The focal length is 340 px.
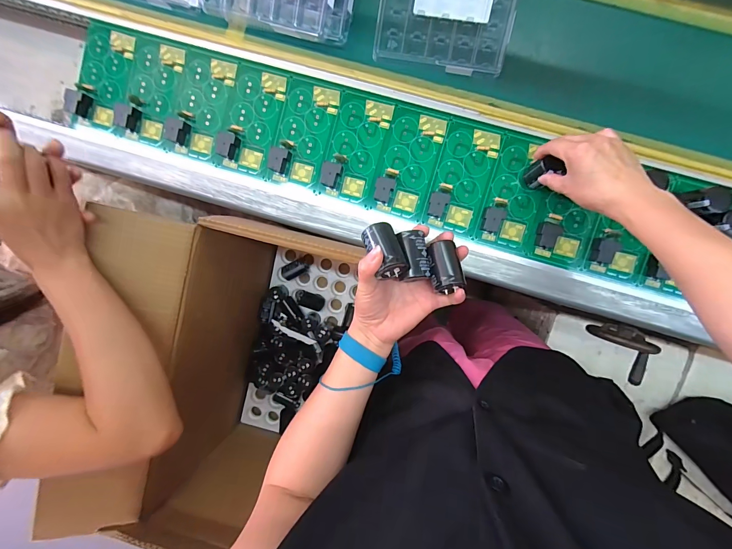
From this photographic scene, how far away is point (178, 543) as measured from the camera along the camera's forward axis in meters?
0.52

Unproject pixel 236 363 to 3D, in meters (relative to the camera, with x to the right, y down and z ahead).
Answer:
(-0.261, 0.180, 0.683)

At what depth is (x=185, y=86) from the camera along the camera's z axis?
0.50 meters

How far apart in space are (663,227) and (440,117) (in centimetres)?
29.7

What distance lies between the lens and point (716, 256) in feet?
0.95

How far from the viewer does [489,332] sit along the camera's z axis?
0.66 meters

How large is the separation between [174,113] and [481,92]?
1.447 feet

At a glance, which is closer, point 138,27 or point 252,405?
point 138,27

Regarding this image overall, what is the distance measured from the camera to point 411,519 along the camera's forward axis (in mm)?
226

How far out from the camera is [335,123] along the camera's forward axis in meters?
0.49

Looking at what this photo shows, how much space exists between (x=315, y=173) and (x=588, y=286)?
0.42 meters

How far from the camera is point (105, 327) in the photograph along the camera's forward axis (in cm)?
35.8

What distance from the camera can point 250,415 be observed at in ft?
2.63

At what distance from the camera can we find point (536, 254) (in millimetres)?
490

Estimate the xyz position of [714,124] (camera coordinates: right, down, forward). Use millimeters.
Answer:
(451, -195, 437)

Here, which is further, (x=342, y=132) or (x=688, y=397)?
(x=688, y=397)

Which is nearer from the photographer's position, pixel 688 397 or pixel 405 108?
pixel 405 108

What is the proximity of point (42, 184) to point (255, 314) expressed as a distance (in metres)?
0.44

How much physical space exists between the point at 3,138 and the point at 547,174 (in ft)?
1.84

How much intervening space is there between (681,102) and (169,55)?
698 mm

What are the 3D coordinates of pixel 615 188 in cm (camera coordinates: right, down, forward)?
(24.8, -8.6, 33.6)
